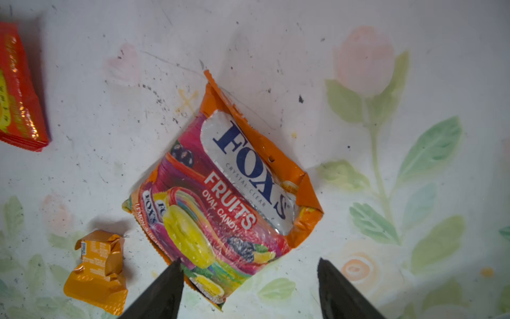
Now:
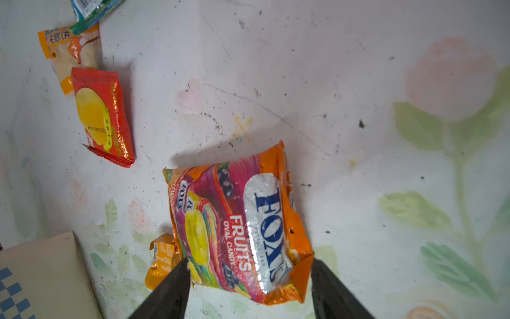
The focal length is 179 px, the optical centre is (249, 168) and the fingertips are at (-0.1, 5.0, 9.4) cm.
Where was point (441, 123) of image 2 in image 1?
[360, 99]
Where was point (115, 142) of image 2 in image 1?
[17, 117]
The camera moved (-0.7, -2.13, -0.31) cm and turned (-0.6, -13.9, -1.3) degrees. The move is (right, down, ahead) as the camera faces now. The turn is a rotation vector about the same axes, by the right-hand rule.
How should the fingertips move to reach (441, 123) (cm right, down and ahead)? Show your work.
In image 1: (360, 99)
Lens distortion: small
Without the rotation = (360, 99) rotated by (0.6, 13.9, 1.3) degrees = (435, 85)
Shift in y = 85 - 123 = -38 px
Pixels from centre = 85 - 168 = -83 px
Depth = (focal length * move down - pixels from centre * move ahead) / shift = (179 * (-2.13) - (-83) * (-0.31)) / (-38) = (-381.27 - 25.73) / (-38) = -407 / (-38) = 10.7 cm
Right of the camera = (x - centre x) * depth / focal length = (441 - 249) * 10.7 / 179 = 11.5 cm
Down from the camera = (y - centre y) * depth / focal length = (123 - 168) * 10.7 / 179 = -2.7 cm
From the fingertips = (right, down, depth) - fingertips = (11.5, -2.7, 10.7) - (-0.1, 5.0, 9.4) = (11.6, -7.7, 1.3) cm
Would closing now pinch that exact spot? no
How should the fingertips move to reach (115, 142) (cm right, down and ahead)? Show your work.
In image 1: (17, 117)
Lens distortion: small
Without the rotation = (17, 117) rotated by (0.6, 13.9, 1.3) degrees = (107, 123)
Shift in y = 123 - 142 = -19 px
Pixels from centre = 123 - 168 = -45 px
Depth = (focal length * move down - pixels from centre * move ahead) / shift = (179 * (-2.13) - (-45) * (-0.31)) / (-19) = (-381.27 - 13.95) / (-19) = -395.22 / (-19) = 20.8 cm
Right of the camera = (x - centre x) * depth / focal length = (115 - 249) * 20.8 / 179 = -15.6 cm
Down from the camera = (y - centre y) * depth / focal length = (142 - 168) * 20.8 / 179 = -3.0 cm
From the fingertips = (right, down, depth) - fingertips = (-15.6, -3.0, 20.8) - (-0.1, 5.0, 9.4) = (-15.5, -8.0, 11.4) cm
Would closing now pinch that exact spot? no
